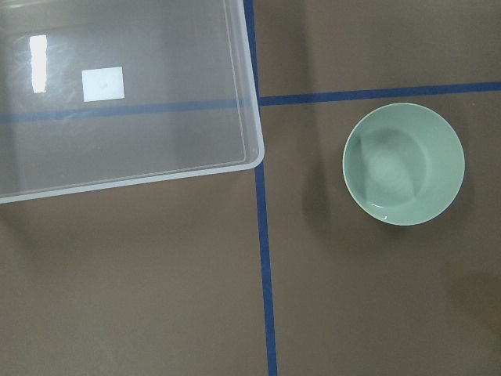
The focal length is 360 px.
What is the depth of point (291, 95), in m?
0.399
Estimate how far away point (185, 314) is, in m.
0.394
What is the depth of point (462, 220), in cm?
39.9
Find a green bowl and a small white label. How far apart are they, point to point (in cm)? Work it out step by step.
Green bowl: pixel (404, 156), depth ≈ 39.8 cm
Small white label: pixel (103, 84), depth ≈ 39.8 cm
Gap across the image ≈ 33.8 cm
Depth gap = 39.8 − 39.8 = 0.0 cm
Distance = √(gap across the image² + depth gap²) = √(33.8² + 0.0²) = 33.8 cm
